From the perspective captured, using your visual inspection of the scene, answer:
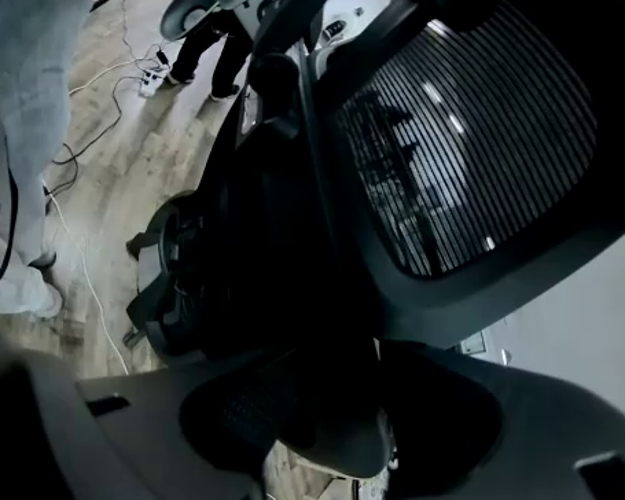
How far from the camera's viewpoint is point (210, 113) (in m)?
1.295

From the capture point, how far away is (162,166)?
0.982 m

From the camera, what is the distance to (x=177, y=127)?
1.086 meters

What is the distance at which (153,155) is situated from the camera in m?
0.943

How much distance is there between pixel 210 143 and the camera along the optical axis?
1.257m

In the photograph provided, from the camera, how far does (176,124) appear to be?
1080mm

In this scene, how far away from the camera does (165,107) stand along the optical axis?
1.025 m

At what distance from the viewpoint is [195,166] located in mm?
1144

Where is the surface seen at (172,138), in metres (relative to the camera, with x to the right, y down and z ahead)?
(-0.860, -0.655, 1.050)

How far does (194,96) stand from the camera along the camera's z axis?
1196 millimetres
